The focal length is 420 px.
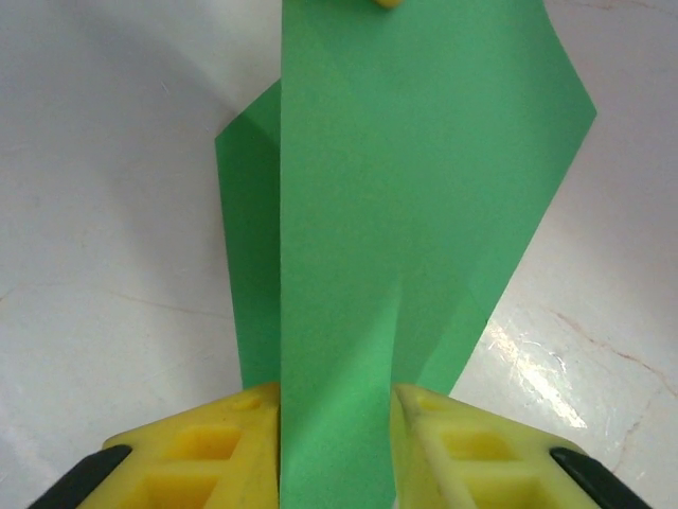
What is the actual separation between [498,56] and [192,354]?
13.6 cm

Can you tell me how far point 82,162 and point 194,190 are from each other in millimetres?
33

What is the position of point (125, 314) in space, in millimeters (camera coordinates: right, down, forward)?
(-54, 15, 107)

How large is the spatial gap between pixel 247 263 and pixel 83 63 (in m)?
0.086

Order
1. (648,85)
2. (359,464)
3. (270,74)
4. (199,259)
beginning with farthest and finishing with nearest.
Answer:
(648,85)
(270,74)
(199,259)
(359,464)

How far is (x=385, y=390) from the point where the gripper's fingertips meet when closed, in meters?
0.013

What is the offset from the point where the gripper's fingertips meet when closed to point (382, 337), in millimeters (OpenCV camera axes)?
(10, -13, 10)

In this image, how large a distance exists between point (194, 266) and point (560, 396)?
0.357 ft

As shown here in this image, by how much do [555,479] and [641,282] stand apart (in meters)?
0.107

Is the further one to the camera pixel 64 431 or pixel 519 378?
pixel 519 378

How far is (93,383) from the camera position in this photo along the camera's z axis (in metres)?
0.100

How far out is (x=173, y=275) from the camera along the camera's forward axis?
4.41 inches

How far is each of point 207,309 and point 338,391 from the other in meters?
0.042

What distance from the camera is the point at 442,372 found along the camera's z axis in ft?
0.368

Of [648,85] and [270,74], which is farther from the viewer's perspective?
[648,85]

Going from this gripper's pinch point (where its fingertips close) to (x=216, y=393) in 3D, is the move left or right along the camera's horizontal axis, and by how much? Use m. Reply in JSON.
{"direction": "left", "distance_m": 0.031}

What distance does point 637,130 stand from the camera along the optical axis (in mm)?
159

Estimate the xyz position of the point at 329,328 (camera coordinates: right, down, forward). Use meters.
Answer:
(-0.002, 0.017, 0.094)

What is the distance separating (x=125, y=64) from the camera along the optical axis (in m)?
0.133

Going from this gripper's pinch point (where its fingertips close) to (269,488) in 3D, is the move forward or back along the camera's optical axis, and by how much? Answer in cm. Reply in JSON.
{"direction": "back", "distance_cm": 2.3}

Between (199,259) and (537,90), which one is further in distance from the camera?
(537,90)

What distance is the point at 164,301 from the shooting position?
0.358 feet

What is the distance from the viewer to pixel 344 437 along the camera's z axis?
0.092m

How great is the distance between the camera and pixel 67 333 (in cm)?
10.3

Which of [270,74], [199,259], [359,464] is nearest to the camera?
[359,464]

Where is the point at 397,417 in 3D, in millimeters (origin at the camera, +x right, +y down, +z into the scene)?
(13, 34, 87)

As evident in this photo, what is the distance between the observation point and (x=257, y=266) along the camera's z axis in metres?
0.115
